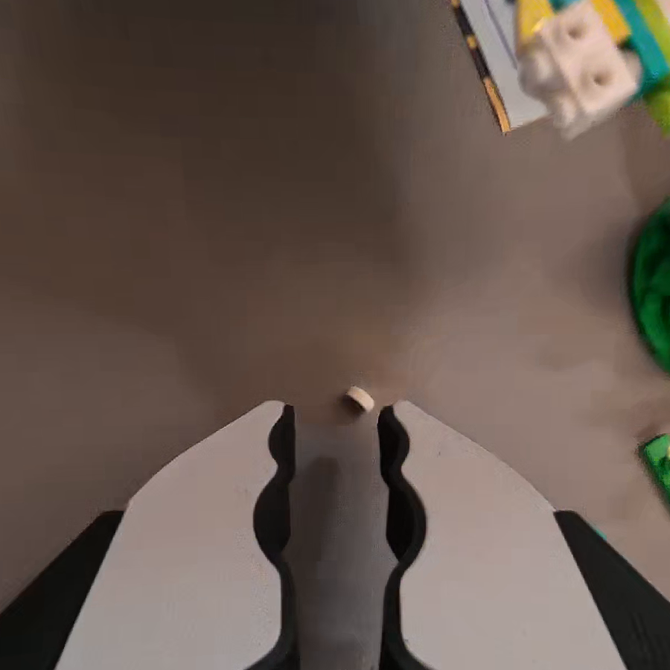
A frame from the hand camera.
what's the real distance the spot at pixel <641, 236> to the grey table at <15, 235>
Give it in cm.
17.0
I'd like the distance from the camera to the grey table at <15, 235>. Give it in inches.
6.3
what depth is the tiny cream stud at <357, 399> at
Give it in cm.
15.8
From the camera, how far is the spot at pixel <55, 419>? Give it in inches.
6.0
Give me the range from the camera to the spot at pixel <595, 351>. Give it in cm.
17.4
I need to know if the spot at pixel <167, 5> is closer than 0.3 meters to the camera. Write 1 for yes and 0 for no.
1
